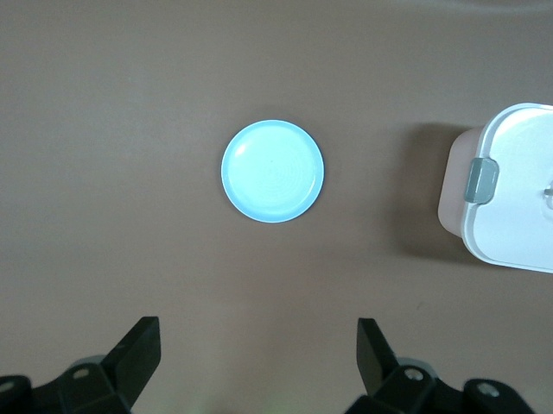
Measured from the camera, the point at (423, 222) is 64.3 centimeters away.
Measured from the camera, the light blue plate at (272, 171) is 61.7 centimeters away.
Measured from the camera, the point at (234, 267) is 64.9 centimeters away.
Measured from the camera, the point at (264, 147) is 61.1 centimeters away.
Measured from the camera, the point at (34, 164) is 61.6 centimeters away.
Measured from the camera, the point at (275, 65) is 59.9 centimeters away.
